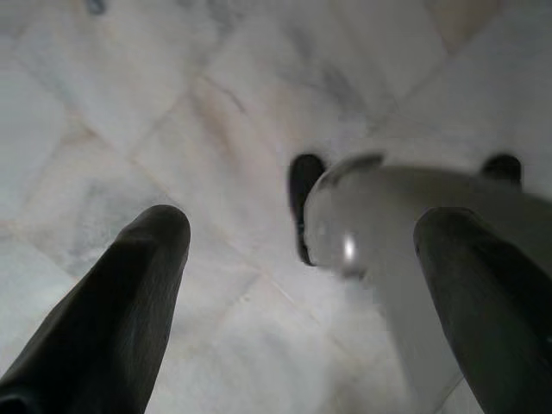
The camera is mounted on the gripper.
is point (75, 249) further away than 100 cm from cam
[A] No [B] Yes
A
Point (51, 291) is how far from the camera?
[A] 91.6 cm [B] 46.1 cm [C] 65.0 cm [D] 129.1 cm
C
Camera distance of point (134, 197)?
[A] 26.1 cm [B] 17.1 cm [C] 61.4 cm [D] 40.1 cm
C
Would you say point (456, 52) lies more than 110 cm from where the camera is?
[A] No [B] Yes
A
